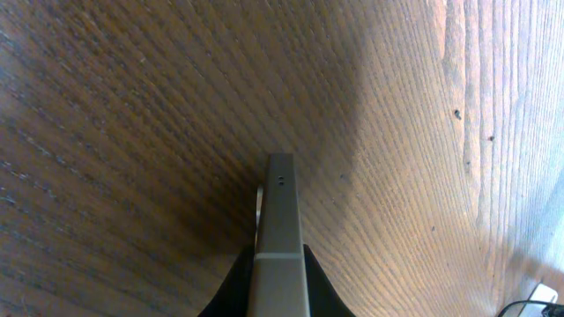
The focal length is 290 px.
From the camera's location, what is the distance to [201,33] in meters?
0.072

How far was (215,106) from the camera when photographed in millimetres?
80

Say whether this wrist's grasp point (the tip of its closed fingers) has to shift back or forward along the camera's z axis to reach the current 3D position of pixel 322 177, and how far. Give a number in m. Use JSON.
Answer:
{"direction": "forward", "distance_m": 0.019}

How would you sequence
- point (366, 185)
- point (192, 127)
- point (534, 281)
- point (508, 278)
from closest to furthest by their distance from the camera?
point (192, 127) → point (366, 185) → point (508, 278) → point (534, 281)

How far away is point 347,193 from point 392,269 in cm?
8.2

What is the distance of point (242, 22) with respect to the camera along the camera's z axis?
0.077 m

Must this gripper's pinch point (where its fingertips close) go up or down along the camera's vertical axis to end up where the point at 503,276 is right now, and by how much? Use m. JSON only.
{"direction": "down", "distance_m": 0.116}

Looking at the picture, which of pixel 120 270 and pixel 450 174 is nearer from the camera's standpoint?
pixel 120 270

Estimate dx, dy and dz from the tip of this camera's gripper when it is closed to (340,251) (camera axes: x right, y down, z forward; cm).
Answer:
(2.8, 1.0, 4.2)

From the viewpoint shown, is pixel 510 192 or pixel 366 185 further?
pixel 510 192

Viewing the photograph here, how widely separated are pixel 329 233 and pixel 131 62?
100mm

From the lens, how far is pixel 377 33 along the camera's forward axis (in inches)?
4.18

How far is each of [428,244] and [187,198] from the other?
0.175 m

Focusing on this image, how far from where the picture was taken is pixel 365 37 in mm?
104

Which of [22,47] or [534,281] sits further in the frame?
[534,281]

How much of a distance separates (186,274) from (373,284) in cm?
11.8

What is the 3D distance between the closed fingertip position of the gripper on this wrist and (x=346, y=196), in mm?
45

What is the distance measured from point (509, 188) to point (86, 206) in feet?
1.043

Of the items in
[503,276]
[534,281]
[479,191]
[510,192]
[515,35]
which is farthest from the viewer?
[534,281]

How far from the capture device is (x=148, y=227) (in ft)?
0.262

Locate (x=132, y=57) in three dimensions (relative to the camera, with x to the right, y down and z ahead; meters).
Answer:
(-0.035, -0.023, 0.065)

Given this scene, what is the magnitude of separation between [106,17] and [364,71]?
8.4 cm

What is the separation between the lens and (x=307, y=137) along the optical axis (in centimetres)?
10.3

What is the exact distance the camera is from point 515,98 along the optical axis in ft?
0.663

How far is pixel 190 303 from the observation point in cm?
9.6

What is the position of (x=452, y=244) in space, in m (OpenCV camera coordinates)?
(0.130, 0.066, 0.219)

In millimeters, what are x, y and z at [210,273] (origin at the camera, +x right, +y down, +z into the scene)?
(-25, 39, 97)
